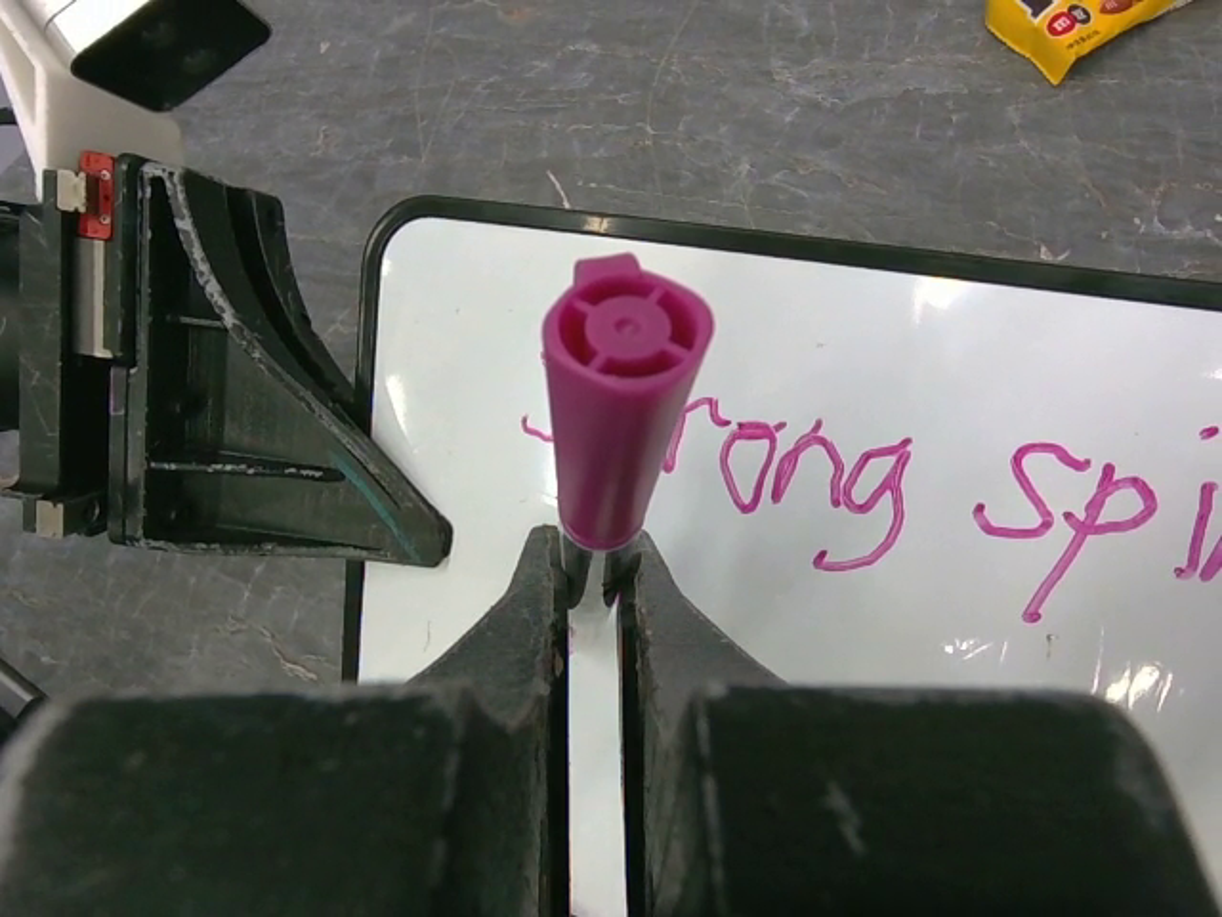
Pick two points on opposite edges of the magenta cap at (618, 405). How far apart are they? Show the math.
Actual span ≈ 1.2 cm
Opposite edges: (547, 379), (675, 426)
Apparent span = sqrt((675 - 547)^2 + (426 - 379)^2) = 136 px
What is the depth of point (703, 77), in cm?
40.3
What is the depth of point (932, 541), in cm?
17.5
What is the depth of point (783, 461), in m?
0.183
